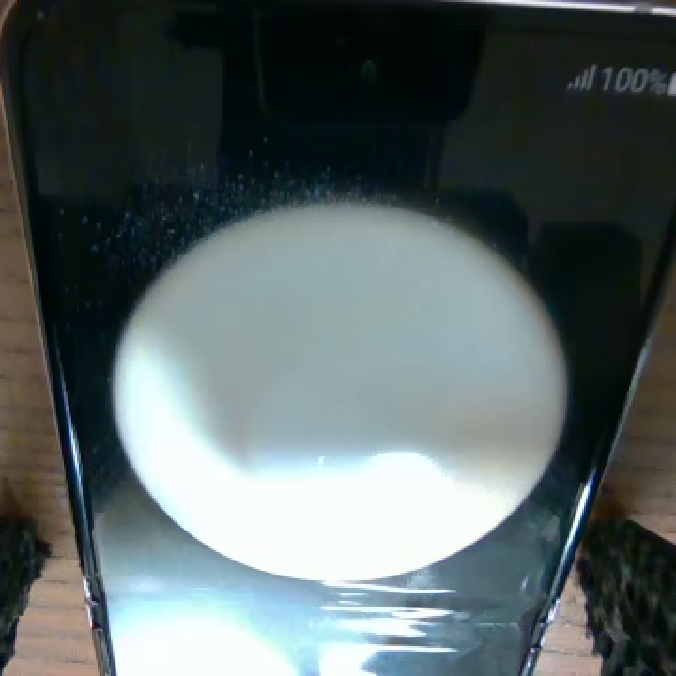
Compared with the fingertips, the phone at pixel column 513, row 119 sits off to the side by 2.1 centimeters to the right.
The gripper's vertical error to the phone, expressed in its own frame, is 6.5 centimeters up.
